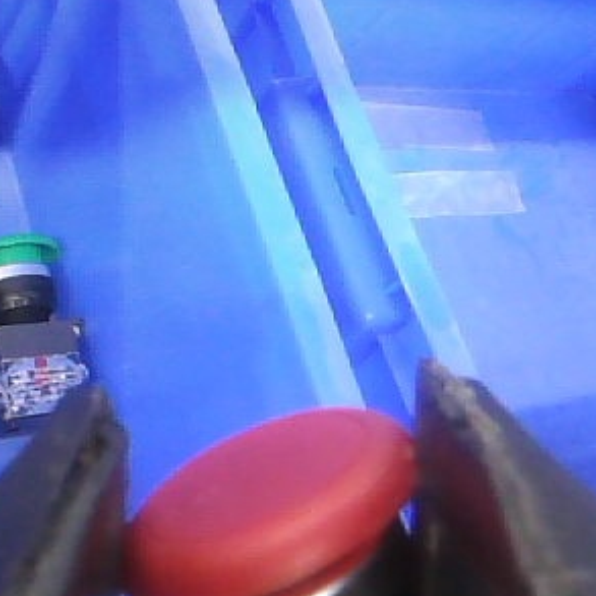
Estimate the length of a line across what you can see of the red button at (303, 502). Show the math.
Physical span ~ 3.0 cm
Endpoints: (127, 578), (411, 456)
Span in the image = sqrt((411 - 127)**2 + (578 - 456)**2) = 309 px
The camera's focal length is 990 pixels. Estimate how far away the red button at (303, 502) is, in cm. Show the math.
Distance from the camera = focal length * physical span / span in the image = 990 * 3.0 / 309 = 9.6 cm
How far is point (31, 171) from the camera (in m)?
0.454
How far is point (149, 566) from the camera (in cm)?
9.0
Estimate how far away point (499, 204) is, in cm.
64.1
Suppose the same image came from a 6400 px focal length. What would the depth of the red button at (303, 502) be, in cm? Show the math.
Distance from the camera = focal length * physical span / span in the image = 6400 * 3.0 / 309 = 62.1 cm
